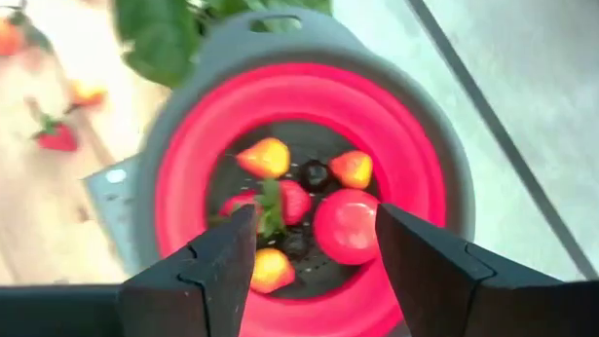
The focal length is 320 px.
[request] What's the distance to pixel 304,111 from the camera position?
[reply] about 242 mm
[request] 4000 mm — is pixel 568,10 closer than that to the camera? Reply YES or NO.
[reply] YES
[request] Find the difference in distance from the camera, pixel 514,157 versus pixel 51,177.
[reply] about 1209 mm
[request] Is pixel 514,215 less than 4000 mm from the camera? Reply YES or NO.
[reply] YES
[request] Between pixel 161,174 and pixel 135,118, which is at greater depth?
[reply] pixel 135,118
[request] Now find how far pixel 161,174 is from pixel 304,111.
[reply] about 115 mm
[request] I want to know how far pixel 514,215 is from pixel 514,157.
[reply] about 288 mm
